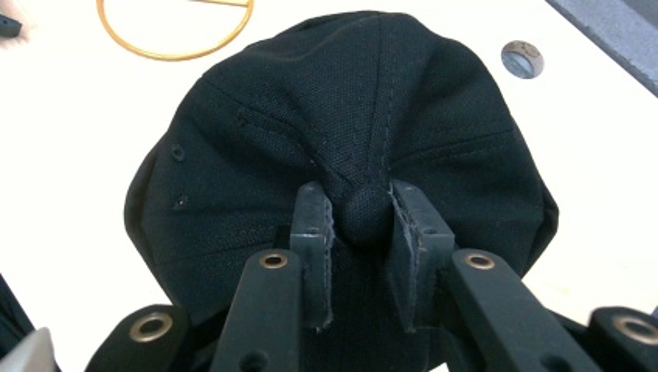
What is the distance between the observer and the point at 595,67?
373mm

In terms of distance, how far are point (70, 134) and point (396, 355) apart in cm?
33.9

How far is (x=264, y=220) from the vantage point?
119 mm

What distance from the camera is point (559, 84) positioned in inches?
14.30

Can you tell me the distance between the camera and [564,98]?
0.36 m

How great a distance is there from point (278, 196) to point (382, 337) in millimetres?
58

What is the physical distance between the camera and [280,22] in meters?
0.36

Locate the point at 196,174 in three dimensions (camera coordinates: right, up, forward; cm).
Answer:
(-5.2, 0.4, 13.3)

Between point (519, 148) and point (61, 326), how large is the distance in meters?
0.33

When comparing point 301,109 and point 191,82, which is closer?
point 301,109

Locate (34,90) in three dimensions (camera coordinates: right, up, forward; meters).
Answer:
(-0.275, 0.089, 0.314)

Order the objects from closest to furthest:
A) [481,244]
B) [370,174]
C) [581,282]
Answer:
[370,174] < [481,244] < [581,282]

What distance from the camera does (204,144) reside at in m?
0.14

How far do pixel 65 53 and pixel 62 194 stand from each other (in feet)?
0.47

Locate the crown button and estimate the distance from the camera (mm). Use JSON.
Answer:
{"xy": [365, 211], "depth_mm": 94}

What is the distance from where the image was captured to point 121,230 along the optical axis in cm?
28.5

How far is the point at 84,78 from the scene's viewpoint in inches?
12.65

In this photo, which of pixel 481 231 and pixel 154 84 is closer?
pixel 481 231
